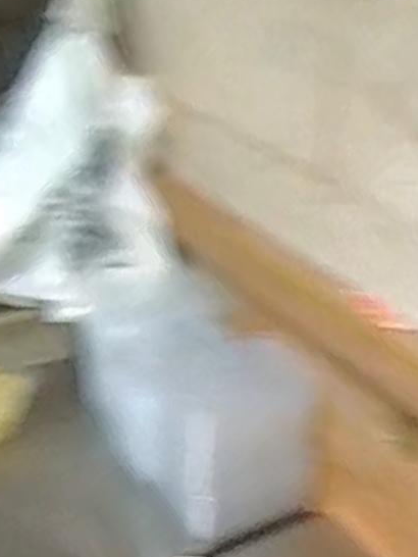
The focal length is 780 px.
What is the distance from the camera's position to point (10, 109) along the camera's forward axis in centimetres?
106.6

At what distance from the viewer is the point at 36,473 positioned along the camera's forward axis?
1122 mm

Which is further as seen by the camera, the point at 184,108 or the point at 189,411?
the point at 184,108

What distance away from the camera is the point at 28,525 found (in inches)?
45.48

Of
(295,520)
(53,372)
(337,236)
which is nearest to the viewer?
(337,236)

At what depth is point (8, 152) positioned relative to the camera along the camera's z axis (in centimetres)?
107.0

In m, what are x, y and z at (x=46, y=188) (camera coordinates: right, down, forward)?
(-0.215, -0.115, 1.062)

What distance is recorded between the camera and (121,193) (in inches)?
41.91

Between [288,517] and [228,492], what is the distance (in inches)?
4.49

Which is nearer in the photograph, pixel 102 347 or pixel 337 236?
pixel 337 236

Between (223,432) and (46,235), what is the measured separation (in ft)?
1.316

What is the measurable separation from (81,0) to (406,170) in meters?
0.507

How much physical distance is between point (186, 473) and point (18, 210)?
0.432 m

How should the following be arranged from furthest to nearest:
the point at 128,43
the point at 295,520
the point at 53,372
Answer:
the point at 53,372, the point at 128,43, the point at 295,520

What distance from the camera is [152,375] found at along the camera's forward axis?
3.130 feet

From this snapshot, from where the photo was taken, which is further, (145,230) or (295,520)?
(145,230)

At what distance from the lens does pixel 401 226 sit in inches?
30.15

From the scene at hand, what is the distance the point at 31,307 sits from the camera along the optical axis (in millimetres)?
1122

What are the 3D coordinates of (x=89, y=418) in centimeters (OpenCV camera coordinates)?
(-17.5, 20.6, 112.5)

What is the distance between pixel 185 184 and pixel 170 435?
0.331 m

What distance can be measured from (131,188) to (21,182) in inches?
5.73

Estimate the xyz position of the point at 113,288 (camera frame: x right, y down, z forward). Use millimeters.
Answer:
(-134, 17, 1112)

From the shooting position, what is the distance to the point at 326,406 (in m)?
0.874
